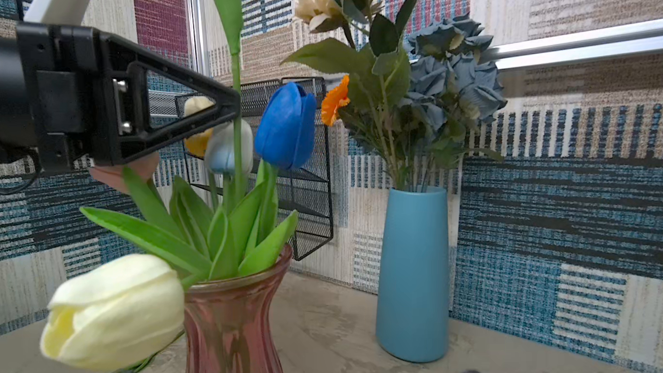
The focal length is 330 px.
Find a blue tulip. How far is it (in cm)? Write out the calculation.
Pixel: (285, 140)
Edge pixels: (262, 116), (314, 135)
Size in pixels = √((314 − 262)² + (135 − 116)²) = 55 px
Physical size ≈ 3.0 cm
Depth = focal length × physical size ÷ size in pixels = 330 × 3.0 ÷ 55 = 18.0 cm
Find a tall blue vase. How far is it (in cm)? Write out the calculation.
Pixel: (414, 254)
Edge pixels: (411, 361), (414, 192)
Size in pixels = √((414 − 411)² + (361 − 192)²) = 169 px
Physical size ≈ 21.0 cm
Depth = focal length × physical size ÷ size in pixels = 330 × 21.0 ÷ 169 = 41.0 cm
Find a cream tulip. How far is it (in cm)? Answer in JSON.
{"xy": [116, 309], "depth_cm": 10.2}
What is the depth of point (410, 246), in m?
0.416
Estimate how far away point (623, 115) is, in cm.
41.6
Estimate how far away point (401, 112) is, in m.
0.414
